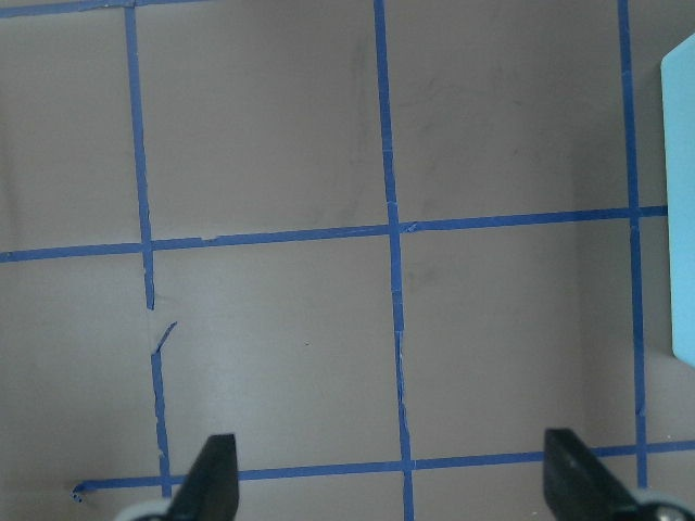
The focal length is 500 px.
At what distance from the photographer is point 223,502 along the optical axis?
0.422ft

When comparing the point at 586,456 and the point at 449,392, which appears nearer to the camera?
the point at 586,456

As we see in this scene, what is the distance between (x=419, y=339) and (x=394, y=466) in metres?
0.134

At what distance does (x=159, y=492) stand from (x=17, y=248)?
28.6 centimetres

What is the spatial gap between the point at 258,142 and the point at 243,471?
33.4 cm

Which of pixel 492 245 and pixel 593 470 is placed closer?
pixel 593 470

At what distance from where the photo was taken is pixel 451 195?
0.497 meters

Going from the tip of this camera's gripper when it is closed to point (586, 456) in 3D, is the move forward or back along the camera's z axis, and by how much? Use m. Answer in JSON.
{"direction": "back", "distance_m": 0.033}

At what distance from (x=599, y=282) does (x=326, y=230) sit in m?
0.278

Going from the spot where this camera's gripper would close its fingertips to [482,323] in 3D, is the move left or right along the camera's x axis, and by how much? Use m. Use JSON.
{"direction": "right", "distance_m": 0.118}

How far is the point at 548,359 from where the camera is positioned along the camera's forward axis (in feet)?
1.658

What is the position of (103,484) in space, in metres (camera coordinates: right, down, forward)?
(-0.258, 0.235, 0.515)

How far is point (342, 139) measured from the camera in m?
0.494

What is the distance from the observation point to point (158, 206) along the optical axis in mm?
498

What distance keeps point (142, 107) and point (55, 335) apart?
0.805 feet

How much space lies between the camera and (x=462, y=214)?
498 mm

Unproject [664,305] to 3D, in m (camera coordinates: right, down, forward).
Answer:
(0.311, 0.049, 0.501)

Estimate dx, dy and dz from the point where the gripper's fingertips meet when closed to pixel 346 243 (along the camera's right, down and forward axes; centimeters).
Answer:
(-1.8, -7.3, 34.0)

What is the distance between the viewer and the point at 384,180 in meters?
0.496

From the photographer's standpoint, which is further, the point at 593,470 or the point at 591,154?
the point at 591,154

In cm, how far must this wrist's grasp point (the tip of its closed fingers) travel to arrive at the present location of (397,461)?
38.4

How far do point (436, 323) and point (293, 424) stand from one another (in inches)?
6.98

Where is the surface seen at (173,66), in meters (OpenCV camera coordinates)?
(-0.177, -0.186, 0.490)

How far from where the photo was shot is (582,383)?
507mm

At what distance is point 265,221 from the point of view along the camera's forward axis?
0.499 meters
